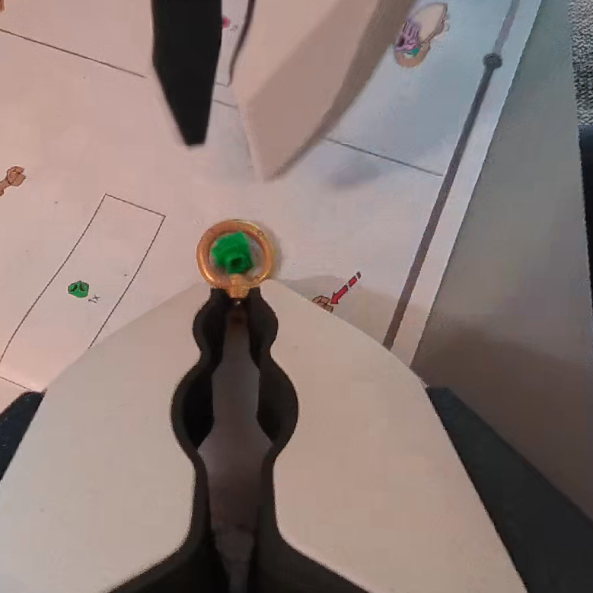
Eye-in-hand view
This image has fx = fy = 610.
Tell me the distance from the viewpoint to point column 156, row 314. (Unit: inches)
Point column 156, row 314 sits about 4.4 inches away.
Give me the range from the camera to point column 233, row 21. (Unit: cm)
It's about 17.7 centimeters away.
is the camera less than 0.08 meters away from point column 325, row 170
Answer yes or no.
no
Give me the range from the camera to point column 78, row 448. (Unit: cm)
That's 8.1 centimeters.
